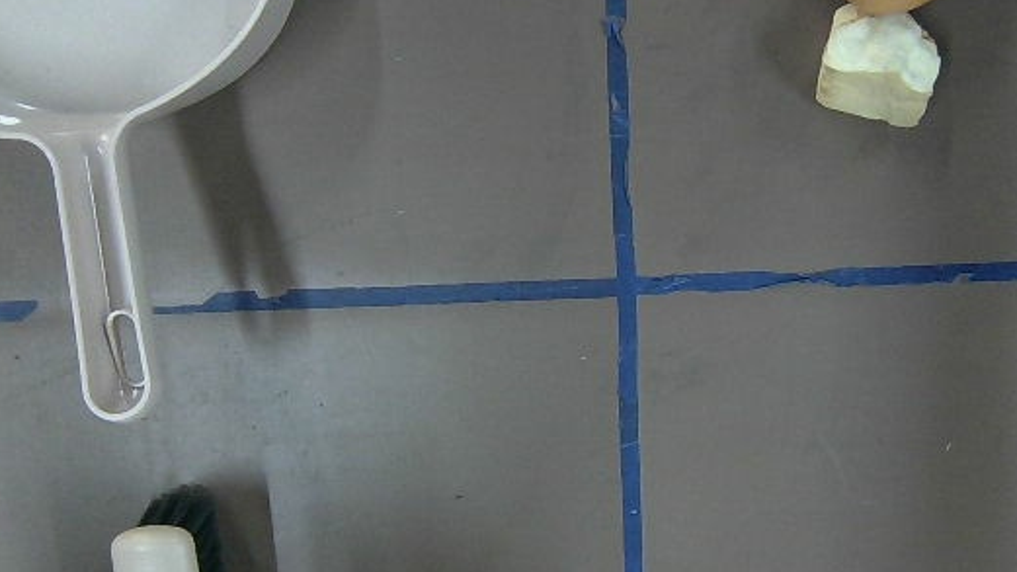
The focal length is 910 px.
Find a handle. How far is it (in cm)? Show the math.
Location: (92, 192)
Edge pixels: (81, 133), (127, 420)
Size in the image = sqrt((127 - 81)**2 + (420 - 133)**2) = 291 px
True size ~ 13.0 cm
Depth = focal length * true size / size in the image = 910 * 13.0 / 291 = 40.7 cm
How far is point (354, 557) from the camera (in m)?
0.488
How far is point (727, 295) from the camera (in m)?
0.475
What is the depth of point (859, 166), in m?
0.468
